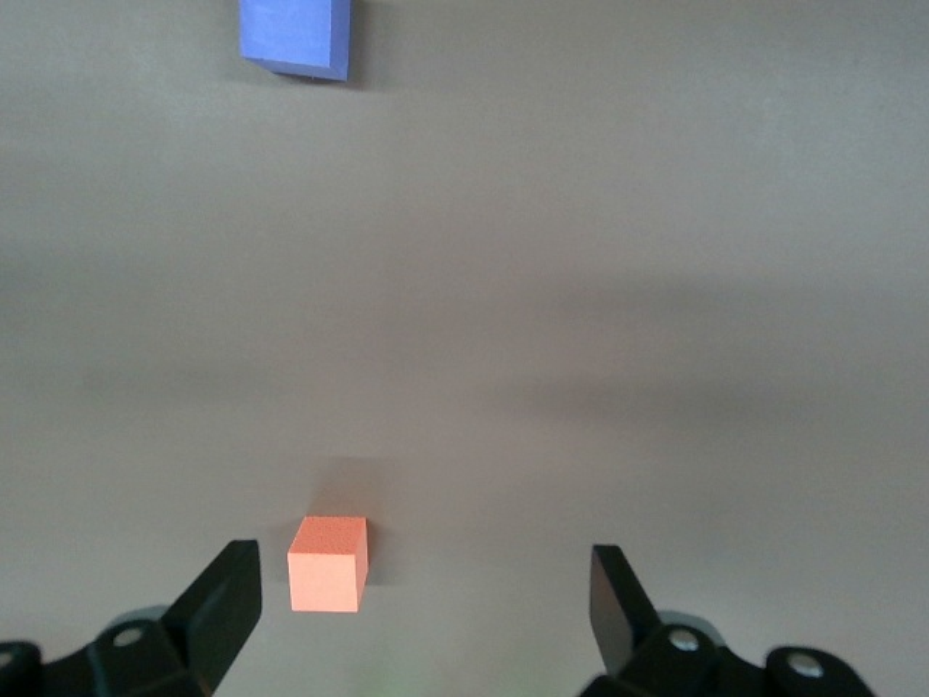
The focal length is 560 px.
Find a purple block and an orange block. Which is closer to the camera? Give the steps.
Purple block: at (295, 35), depth ≈ 36.8 cm
Orange block: at (327, 564), depth ≈ 49.8 cm
Compare the depths: 36.8 < 49.8
Answer: purple block
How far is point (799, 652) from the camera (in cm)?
9.8
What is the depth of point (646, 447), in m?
0.528
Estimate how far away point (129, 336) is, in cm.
48.9
